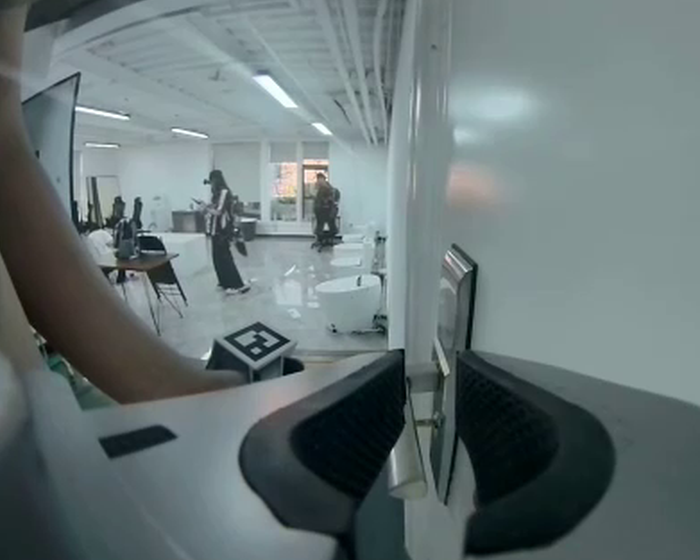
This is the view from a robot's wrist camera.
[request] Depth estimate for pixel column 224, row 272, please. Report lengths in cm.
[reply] Roughly 379.7 cm from the viewpoint.
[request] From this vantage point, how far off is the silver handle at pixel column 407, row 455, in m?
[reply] Roughly 0.185 m from the viewpoint.
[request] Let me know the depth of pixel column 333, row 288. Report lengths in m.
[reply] Estimated at 2.844 m.
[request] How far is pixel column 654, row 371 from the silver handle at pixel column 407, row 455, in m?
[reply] Just about 0.178 m.
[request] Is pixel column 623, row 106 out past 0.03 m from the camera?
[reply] Yes.
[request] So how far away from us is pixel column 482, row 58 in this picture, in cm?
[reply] Pixel column 482, row 58 sits about 14.0 cm away.
